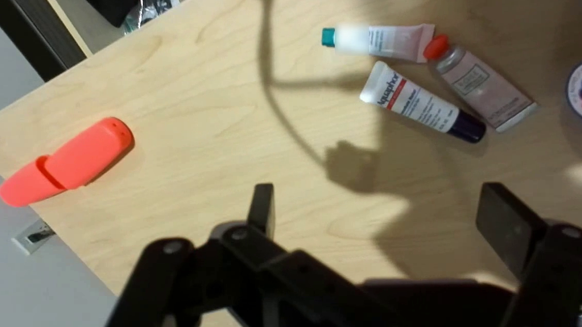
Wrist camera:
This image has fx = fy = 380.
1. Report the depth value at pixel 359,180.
approximately 12.3 inches
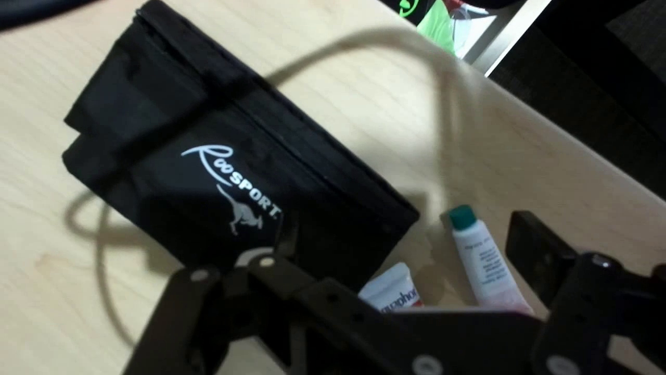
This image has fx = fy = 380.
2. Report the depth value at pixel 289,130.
approximately 7.0 inches
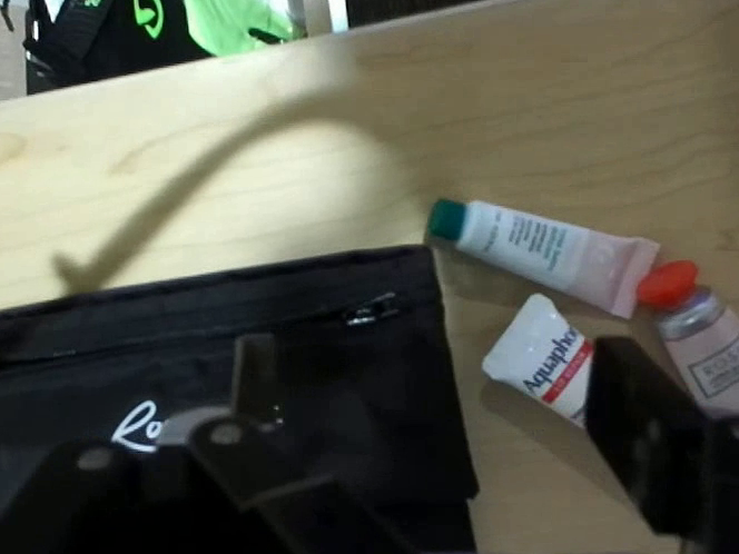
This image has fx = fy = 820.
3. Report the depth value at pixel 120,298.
approximately 9.4 inches
